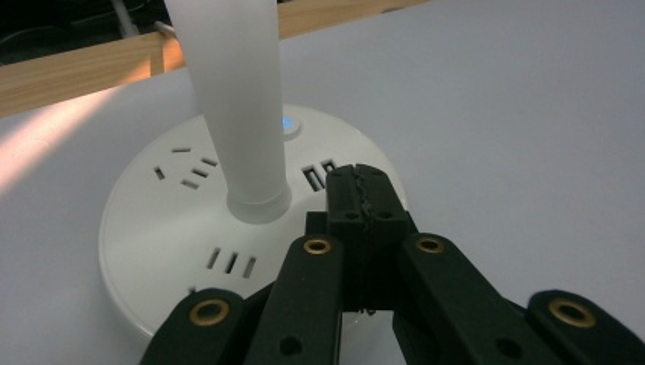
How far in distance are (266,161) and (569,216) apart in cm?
15.8

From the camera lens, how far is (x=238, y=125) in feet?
0.283

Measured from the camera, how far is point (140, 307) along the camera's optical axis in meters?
0.101

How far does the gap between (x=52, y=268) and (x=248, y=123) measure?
4.69 inches

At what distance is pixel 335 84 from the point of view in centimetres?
22.4

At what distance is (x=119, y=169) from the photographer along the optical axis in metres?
0.172

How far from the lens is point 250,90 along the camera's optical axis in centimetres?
7.9

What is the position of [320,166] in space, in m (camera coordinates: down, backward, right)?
(-0.007, -0.139, -0.001)

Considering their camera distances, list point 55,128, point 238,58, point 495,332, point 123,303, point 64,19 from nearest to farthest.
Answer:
1. point 495,332
2. point 238,58
3. point 123,303
4. point 55,128
5. point 64,19

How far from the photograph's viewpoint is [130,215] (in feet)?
0.394

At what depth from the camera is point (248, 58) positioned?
0.235ft

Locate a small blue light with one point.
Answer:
(289,123)

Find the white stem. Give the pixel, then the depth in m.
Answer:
[235, 98], 0.079 m

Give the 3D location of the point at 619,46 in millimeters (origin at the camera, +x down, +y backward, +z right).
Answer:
(-114, -274, 248)

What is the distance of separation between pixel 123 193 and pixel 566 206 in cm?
20.8

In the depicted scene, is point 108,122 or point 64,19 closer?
point 108,122

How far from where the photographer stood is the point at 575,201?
17.2 cm

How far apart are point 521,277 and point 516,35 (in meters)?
0.227

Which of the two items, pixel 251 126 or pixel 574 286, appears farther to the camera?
pixel 574 286
